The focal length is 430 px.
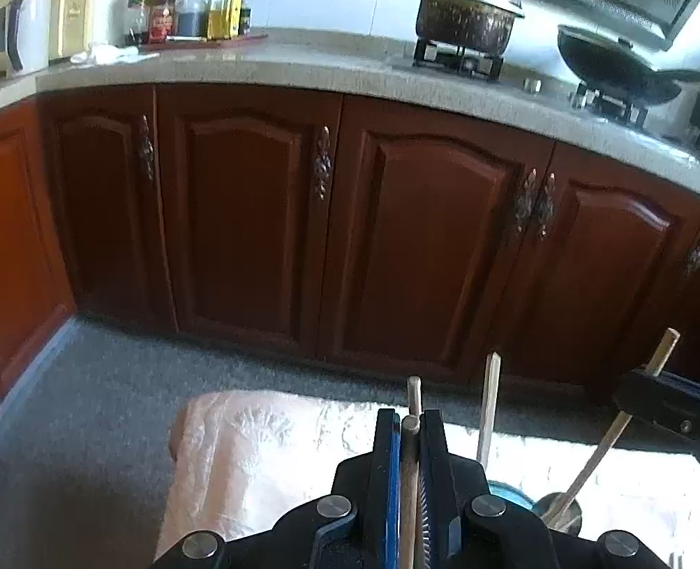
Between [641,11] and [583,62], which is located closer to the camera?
[583,62]

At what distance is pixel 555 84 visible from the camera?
1047 mm

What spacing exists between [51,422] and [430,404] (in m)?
1.049

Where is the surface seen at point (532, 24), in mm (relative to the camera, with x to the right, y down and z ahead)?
(503, -785, 1020)

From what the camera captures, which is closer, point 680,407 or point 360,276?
point 680,407

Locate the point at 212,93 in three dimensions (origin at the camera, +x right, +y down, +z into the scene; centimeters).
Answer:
(-27.6, -37.4, 75.9)

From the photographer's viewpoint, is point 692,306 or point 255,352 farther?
point 255,352

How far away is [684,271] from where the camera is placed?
772mm

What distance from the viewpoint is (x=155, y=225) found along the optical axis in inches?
37.41

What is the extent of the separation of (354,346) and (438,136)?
550 millimetres

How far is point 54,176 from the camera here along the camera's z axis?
0.908 meters

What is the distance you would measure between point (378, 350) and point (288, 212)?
40.8 cm

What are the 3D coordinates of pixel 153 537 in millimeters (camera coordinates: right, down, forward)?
(-442, 520, 739)

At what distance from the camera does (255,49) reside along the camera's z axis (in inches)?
33.21

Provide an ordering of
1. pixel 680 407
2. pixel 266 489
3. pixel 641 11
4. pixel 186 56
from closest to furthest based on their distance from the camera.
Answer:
1. pixel 680 407
2. pixel 266 489
3. pixel 186 56
4. pixel 641 11

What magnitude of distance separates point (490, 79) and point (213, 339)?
37.06 inches

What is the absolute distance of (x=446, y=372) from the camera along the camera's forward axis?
106.2cm

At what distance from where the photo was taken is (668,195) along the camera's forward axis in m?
0.696

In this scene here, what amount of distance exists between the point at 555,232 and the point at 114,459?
1125 millimetres

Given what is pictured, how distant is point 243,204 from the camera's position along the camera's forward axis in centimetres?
89.0

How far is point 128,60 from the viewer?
2.461 feet

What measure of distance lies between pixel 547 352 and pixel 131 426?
106.6cm

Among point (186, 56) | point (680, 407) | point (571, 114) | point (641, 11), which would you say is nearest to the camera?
point (680, 407)
